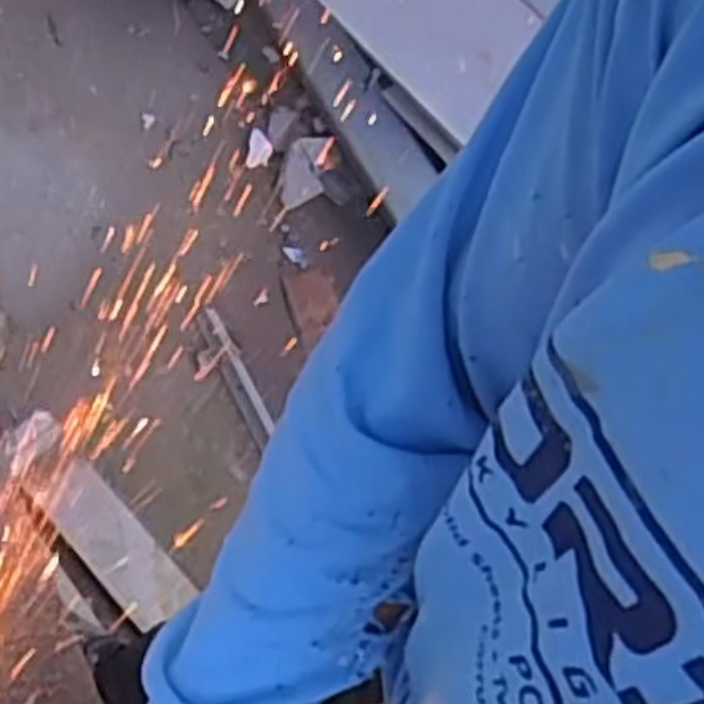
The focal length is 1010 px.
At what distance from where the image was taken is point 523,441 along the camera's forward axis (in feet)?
1.01

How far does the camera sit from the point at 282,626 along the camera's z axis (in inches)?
17.60

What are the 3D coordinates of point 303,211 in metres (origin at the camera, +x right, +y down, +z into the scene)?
(-0.080, -0.225, 1.595)

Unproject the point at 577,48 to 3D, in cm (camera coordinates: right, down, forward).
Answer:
(6.4, -8.9, 30.0)

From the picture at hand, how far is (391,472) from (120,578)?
3.317 ft

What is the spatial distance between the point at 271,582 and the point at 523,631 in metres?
0.14

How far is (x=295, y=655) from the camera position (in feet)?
1.48

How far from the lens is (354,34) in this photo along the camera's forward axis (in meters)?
1.51

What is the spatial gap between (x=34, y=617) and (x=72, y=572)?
2.472 ft

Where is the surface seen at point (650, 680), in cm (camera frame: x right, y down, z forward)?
(6.9, 7.8, 28.0)

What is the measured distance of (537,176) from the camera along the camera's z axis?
326mm

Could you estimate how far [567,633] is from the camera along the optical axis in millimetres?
307

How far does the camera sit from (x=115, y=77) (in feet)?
5.32

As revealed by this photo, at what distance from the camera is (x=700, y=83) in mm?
242

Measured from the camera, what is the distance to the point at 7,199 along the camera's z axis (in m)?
1.49
